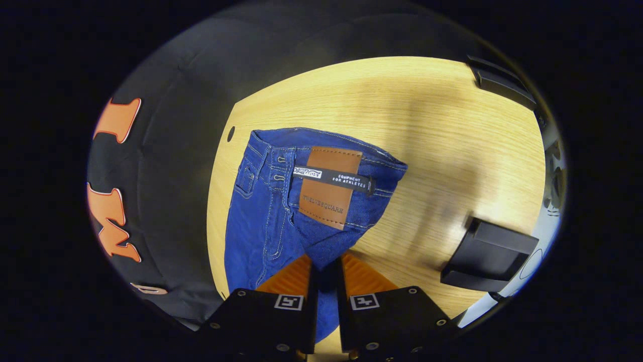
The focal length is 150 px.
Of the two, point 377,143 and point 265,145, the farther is point 265,145.
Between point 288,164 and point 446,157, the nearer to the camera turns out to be point 446,157.
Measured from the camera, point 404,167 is 10.4 centimetres away.
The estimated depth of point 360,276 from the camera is 9.1 centimetres.
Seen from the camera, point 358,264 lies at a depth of 10.9 centimetres.
